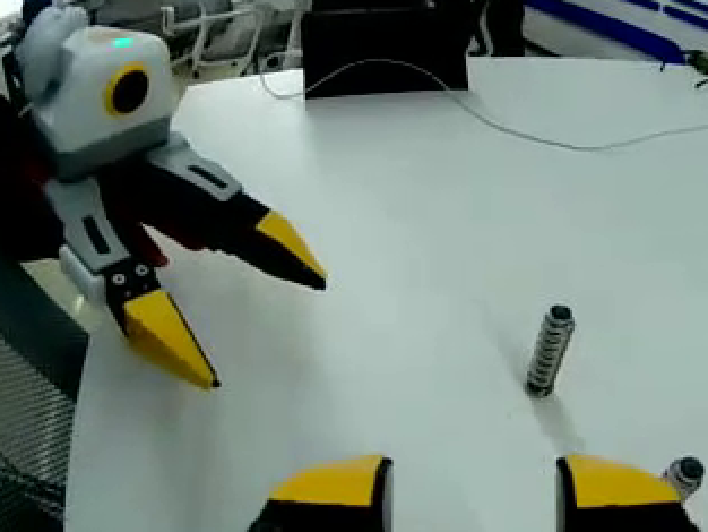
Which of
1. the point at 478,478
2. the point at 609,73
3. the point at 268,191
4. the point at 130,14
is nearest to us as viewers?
the point at 478,478

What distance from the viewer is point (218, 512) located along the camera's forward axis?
0.652ft

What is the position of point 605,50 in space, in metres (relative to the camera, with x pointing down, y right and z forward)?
(-1.562, 1.736, 2.824)

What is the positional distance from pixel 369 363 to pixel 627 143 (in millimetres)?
417

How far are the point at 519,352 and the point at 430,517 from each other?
11.3 centimetres

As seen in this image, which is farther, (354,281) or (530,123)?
(530,123)

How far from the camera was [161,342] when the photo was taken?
0.180 m

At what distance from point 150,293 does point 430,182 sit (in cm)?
28.8

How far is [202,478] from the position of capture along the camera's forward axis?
0.213 meters

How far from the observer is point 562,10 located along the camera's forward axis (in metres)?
3.203

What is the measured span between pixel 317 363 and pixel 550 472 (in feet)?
0.450

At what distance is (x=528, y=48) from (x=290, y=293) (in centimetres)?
434.6

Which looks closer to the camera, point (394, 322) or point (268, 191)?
point (394, 322)

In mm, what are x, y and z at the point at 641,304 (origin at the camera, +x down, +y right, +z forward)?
(29, 189, 276)

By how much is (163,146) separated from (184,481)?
17.8 cm

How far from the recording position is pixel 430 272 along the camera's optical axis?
320mm

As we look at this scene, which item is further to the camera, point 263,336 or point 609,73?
point 609,73

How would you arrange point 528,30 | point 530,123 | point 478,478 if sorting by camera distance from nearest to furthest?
point 478,478 → point 530,123 → point 528,30

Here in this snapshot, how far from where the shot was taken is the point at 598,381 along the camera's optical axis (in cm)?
23.4

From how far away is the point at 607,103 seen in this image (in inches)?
22.75

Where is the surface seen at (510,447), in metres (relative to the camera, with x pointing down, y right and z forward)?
(0.090, 0.072, 0.213)

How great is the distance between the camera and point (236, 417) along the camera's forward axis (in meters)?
0.241

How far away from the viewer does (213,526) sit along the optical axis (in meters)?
0.193
